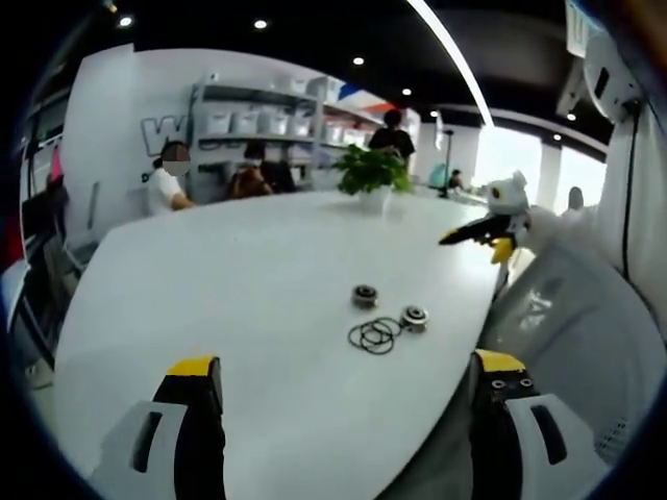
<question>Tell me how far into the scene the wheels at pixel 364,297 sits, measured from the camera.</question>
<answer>32.7 centimeters</answer>
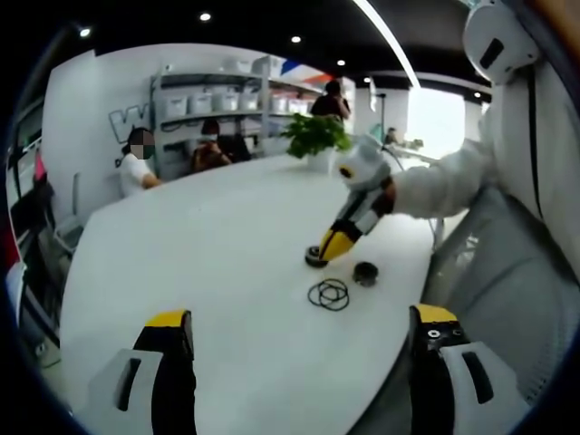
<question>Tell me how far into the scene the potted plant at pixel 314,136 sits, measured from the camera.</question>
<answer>83.4 centimeters</answer>
